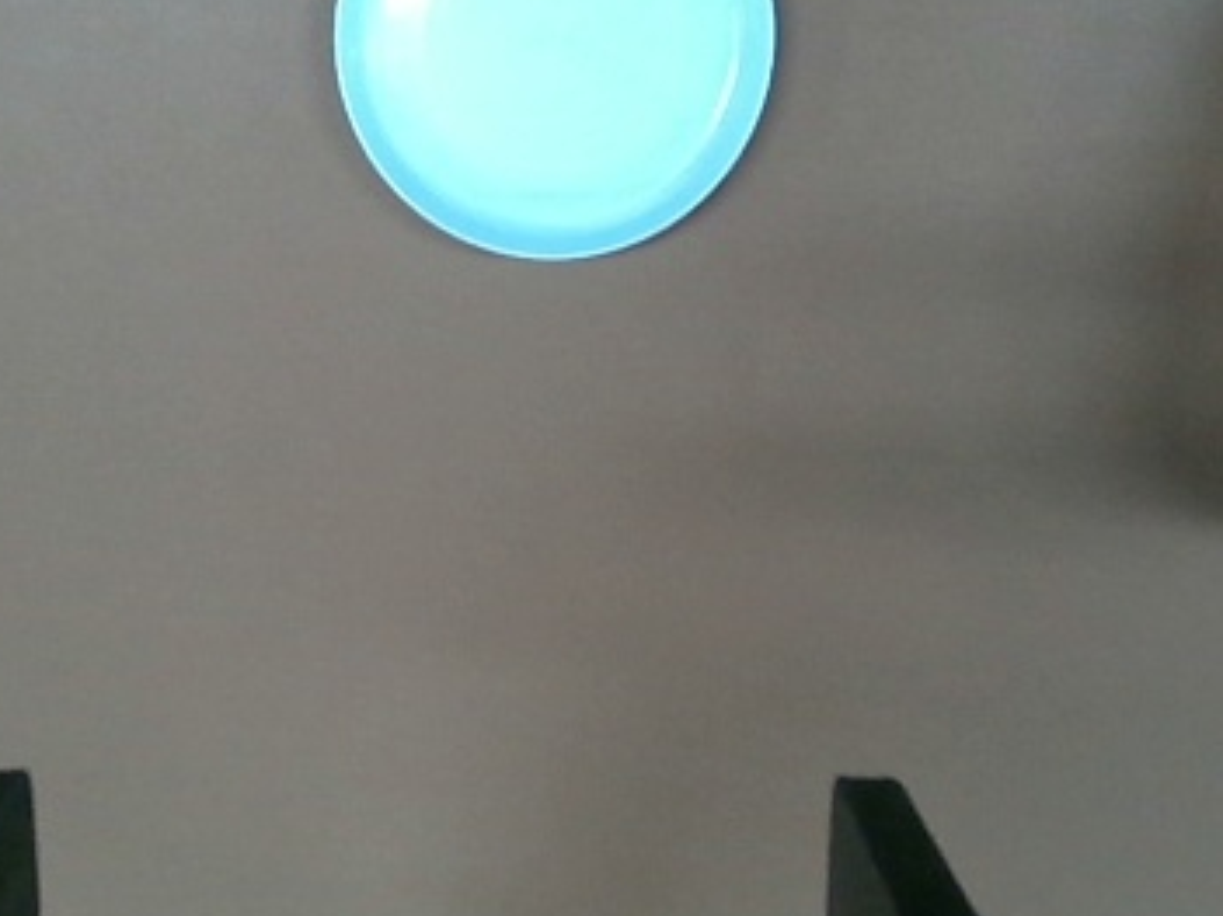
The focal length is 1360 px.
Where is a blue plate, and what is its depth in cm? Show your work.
Pixel: (555, 12)
Edges: (336, 36), (771, 36)
Apparent size = 771 - 336 = 435 px
Real size ~ 18.4 cm
Depth = focal length * real size / apparent size = 1360 * 18.4 / 435 = 57.5 cm
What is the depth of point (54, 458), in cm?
63.3
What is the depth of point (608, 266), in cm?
60.3
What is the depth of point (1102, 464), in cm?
60.9
